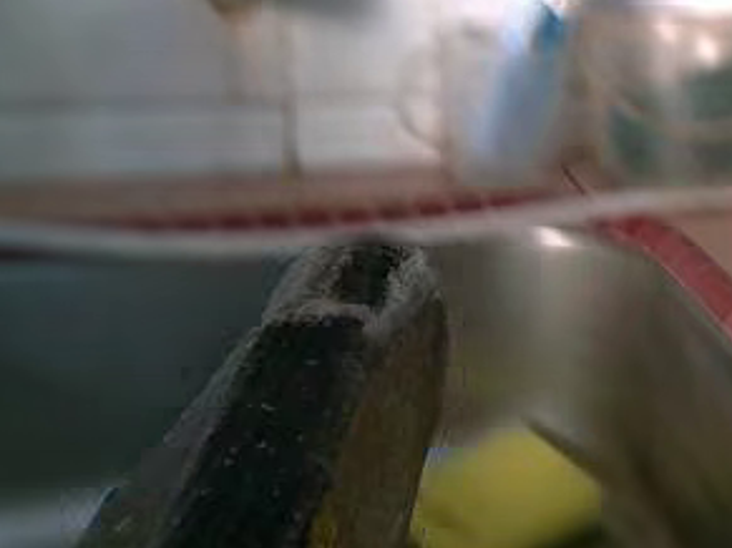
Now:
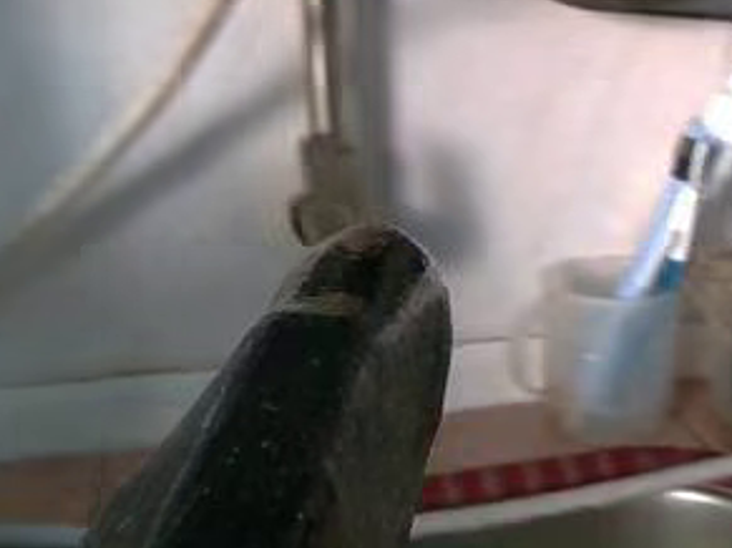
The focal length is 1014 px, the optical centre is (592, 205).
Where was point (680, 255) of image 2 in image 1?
[564, 13]
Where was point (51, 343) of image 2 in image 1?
out of view
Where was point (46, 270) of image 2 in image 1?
out of view
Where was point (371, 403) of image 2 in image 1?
on the gripper
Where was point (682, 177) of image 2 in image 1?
out of view
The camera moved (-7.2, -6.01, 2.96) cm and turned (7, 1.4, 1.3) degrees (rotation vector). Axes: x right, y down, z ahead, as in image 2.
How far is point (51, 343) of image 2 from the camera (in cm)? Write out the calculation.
In image 1: out of view, so can't triangulate
Depth by eye ≈ 45.6 cm
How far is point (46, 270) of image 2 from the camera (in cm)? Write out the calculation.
In image 1: out of view, so can't triangulate
Depth by eye ≈ 44.8 cm
